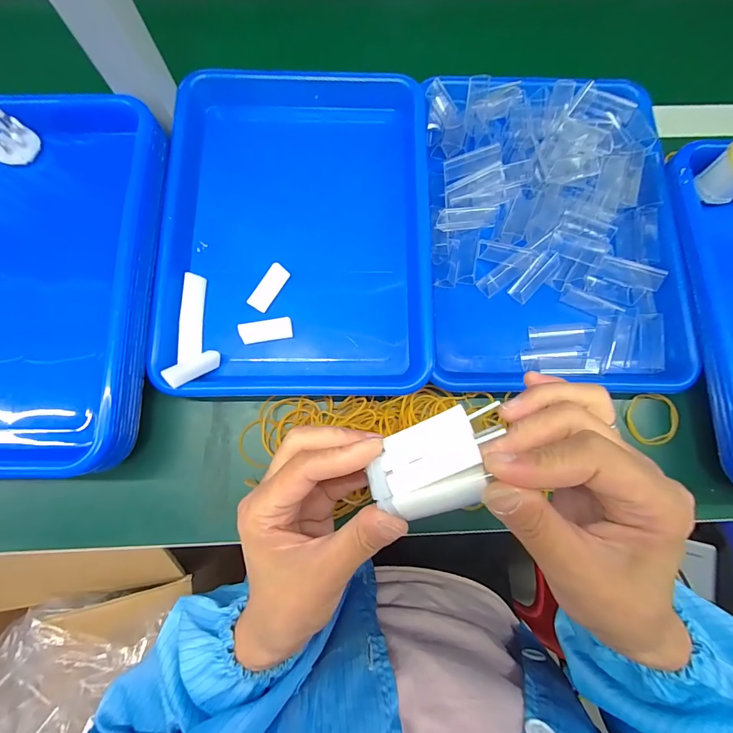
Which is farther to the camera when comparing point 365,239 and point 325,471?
point 365,239

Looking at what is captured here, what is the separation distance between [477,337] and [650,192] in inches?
8.80

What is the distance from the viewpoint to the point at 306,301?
35.6 centimetres

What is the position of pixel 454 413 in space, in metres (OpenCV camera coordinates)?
(0.045, 0.024, 0.187)

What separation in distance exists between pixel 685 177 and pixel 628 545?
0.37 meters

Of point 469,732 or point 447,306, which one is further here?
point 447,306

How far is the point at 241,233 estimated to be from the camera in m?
0.38

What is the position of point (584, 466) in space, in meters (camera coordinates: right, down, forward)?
(0.085, 0.039, 0.142)

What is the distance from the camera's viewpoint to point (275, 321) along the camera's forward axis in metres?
0.34

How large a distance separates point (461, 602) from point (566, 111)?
52.2 cm

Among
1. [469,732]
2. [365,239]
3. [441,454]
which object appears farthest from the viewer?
[365,239]

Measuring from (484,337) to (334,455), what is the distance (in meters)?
0.23

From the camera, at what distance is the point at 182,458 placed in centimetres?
33.4

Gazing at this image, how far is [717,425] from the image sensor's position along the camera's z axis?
315 mm

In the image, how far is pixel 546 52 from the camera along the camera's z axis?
1.51m

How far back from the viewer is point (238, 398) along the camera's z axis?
0.33 metres

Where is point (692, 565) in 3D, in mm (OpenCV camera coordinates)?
(467, 285, 525)

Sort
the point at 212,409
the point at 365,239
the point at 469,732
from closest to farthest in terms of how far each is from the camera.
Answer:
1. the point at 469,732
2. the point at 212,409
3. the point at 365,239

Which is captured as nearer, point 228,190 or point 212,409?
point 212,409

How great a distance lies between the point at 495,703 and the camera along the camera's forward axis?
245 mm

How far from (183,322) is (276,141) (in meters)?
0.24

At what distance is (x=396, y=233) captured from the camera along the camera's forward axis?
0.37 metres
